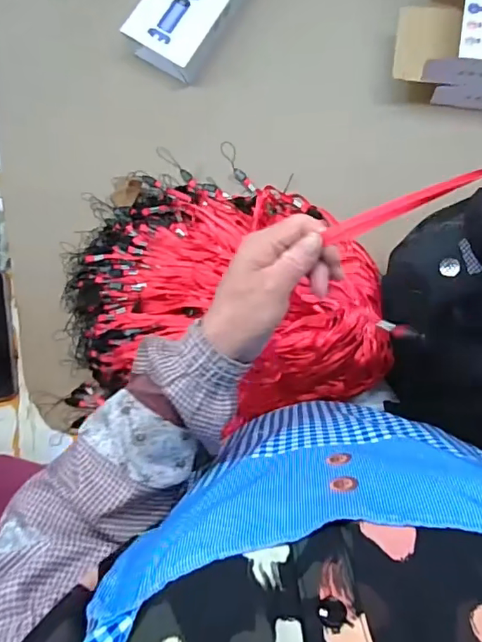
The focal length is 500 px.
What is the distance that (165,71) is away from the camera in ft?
2.050

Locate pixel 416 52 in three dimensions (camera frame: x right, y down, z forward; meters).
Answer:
(0.205, -0.314, 0.532)

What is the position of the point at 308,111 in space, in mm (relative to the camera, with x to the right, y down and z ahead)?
(95, -295, 663)

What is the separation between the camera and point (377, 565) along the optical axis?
0.804ft

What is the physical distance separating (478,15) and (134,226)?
46.4cm

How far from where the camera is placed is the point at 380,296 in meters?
0.568

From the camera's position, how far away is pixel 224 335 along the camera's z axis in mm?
351

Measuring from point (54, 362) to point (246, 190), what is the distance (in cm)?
32.2

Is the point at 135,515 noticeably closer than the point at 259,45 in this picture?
Yes

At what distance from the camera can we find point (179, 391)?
35.0 cm

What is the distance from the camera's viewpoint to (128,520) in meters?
0.374

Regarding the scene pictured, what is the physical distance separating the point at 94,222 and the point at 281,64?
0.327 metres

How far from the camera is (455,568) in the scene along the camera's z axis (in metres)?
0.235

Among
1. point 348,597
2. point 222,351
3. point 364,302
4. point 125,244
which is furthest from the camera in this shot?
point 125,244

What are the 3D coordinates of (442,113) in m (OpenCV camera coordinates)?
(0.269, -0.279, 0.619)

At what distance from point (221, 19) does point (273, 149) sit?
180mm

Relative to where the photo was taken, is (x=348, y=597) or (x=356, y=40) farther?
(x=356, y=40)

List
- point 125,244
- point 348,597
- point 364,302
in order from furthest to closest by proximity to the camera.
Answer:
point 125,244 > point 364,302 > point 348,597

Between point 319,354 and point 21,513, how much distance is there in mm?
314

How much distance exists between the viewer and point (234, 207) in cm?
62.3

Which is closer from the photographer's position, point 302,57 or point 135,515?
point 135,515

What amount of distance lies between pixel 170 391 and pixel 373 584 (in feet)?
0.551

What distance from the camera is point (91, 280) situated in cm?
61.6
